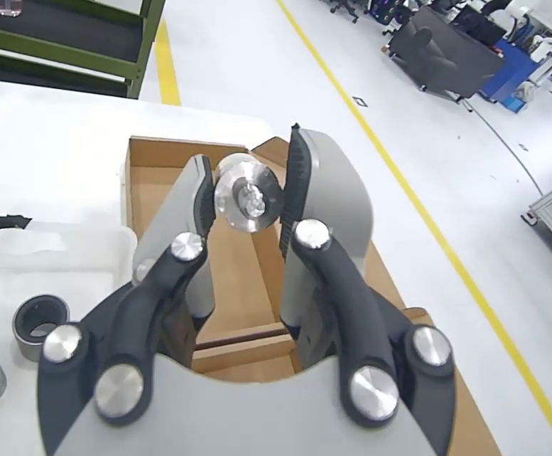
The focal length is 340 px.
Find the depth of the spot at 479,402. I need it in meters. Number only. 1.41
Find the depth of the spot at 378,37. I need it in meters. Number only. 3.58
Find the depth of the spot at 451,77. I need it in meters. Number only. 3.03
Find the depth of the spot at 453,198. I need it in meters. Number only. 2.19
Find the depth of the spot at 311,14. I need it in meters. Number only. 3.10
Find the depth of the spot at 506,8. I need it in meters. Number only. 2.54
